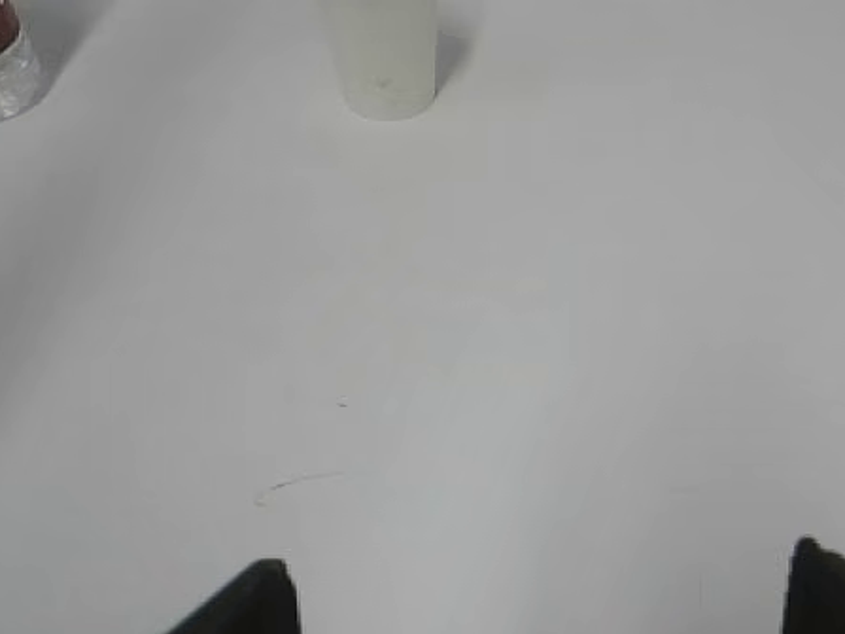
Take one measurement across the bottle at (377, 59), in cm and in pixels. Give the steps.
True span ~ 5.4 cm
Opposite edges: (335, 59), (435, 59)
Apparent span = 435 - 335 = 100 px
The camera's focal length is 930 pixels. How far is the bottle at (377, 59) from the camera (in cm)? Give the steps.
Distance = focal length * true span / apparent span = 930 * 5.4 / 100 = 50.2 cm
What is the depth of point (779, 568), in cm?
37.2
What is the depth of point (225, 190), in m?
0.487
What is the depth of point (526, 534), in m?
0.377
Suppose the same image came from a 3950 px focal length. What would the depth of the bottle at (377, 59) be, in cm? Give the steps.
Distance = focal length * true span / apparent span = 3950 * 5.4 / 100 = 213.3 cm
